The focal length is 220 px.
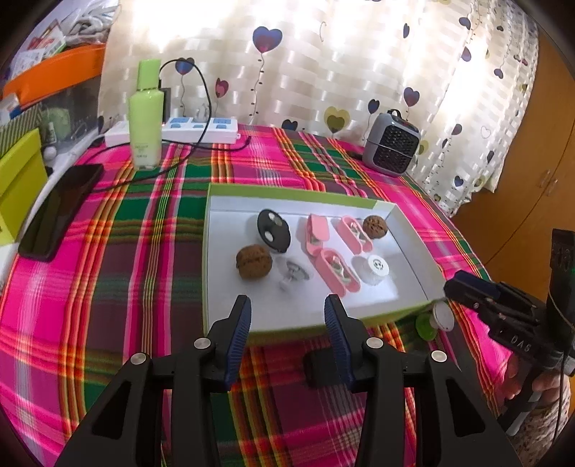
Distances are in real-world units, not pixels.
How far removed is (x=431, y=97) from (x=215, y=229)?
682 millimetres

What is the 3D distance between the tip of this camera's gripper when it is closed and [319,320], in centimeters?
5.7

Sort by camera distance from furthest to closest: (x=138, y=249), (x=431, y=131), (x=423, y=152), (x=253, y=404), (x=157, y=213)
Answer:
(x=423, y=152)
(x=431, y=131)
(x=157, y=213)
(x=138, y=249)
(x=253, y=404)

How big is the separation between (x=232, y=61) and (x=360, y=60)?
12.28 inches

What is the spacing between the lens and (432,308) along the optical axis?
0.184 metres

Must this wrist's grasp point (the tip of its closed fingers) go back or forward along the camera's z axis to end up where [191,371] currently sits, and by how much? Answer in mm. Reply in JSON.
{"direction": "back", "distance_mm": 71}

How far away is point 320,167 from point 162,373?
0.371m

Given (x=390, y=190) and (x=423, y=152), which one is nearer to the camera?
(x=390, y=190)

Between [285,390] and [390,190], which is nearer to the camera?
[285,390]

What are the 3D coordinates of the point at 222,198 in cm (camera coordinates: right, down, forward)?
(-6.6, -4.7, 21.5)

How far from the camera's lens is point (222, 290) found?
0.169 m

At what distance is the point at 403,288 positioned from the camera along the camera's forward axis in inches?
8.75

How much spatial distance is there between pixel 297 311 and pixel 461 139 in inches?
37.96

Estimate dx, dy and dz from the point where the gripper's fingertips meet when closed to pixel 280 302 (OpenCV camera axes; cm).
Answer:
(-0.6, 1.2, 4.6)

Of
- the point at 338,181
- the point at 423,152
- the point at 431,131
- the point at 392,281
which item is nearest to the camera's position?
the point at 392,281

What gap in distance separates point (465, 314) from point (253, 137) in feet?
1.536

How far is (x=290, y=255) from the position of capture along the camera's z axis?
21.3 centimetres

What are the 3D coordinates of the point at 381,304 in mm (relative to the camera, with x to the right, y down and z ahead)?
(93, 59, 200)

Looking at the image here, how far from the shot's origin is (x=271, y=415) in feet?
0.378

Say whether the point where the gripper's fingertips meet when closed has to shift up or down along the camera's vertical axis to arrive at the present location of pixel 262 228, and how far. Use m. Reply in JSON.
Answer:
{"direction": "up", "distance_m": 0.049}

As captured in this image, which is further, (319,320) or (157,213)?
(157,213)

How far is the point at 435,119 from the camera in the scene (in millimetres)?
514

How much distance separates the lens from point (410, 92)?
477 mm

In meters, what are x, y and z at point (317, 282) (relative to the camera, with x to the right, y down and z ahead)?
(0.027, 0.034, 0.200)

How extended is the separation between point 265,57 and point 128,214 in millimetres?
413

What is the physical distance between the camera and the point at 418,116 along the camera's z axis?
0.501 meters

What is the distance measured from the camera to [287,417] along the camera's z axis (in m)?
0.116
